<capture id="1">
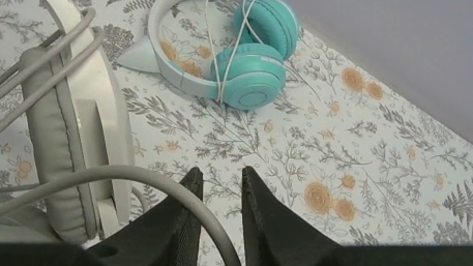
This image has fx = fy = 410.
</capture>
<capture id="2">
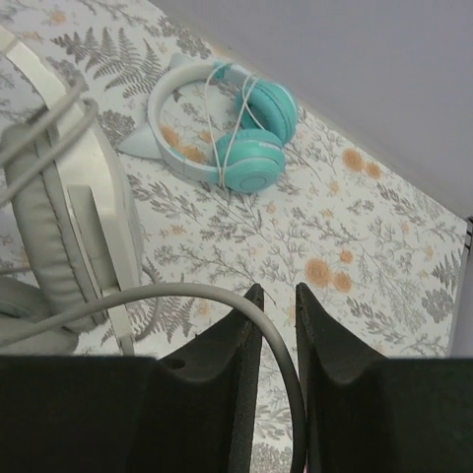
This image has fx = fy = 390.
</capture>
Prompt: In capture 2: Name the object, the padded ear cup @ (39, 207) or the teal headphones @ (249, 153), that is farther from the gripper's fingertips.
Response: the teal headphones

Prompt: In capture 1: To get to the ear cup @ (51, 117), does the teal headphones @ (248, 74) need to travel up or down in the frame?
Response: down

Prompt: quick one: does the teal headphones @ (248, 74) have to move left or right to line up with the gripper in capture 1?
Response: left

